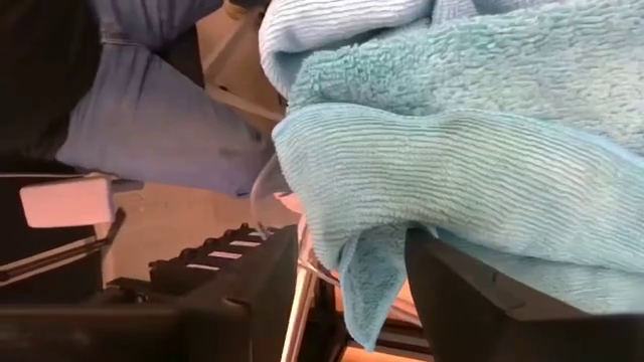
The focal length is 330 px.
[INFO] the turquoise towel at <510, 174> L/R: Right
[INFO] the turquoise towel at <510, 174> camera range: 99 millimetres
